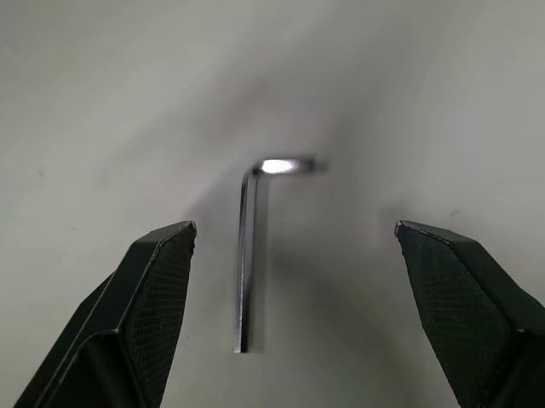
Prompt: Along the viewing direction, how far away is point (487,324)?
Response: 6.2 cm

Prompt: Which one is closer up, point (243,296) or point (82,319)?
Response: point (82,319)

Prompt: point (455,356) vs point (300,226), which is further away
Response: point (300,226)

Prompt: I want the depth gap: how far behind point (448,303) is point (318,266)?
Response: 4.1 cm

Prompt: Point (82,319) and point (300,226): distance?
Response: 7.6 cm

